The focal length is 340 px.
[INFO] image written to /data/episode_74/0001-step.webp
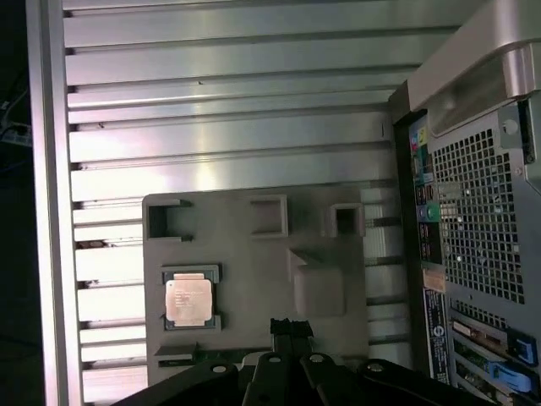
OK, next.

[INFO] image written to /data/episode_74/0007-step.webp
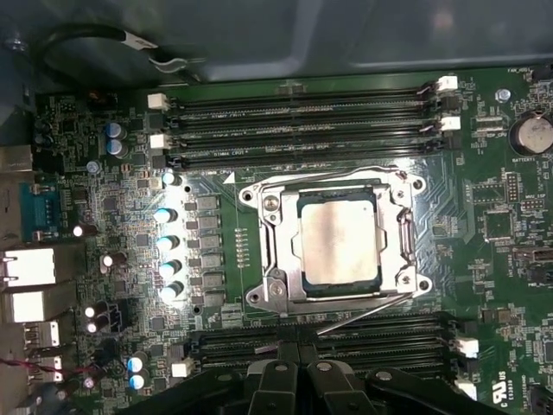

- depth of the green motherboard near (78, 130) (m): 0.19
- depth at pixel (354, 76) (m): 0.19
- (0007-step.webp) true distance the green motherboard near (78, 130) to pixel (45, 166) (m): 0.03
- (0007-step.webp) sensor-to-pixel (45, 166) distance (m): 0.17
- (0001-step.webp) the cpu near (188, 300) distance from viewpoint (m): 0.31
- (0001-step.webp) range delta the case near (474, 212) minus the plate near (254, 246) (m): -0.09
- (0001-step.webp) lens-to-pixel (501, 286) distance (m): 0.21
